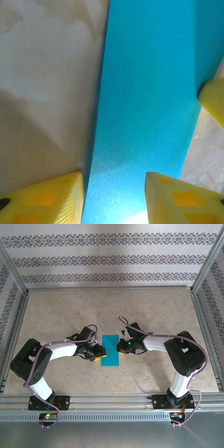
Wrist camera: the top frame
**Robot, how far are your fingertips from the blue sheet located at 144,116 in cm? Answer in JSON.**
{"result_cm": 3.8}

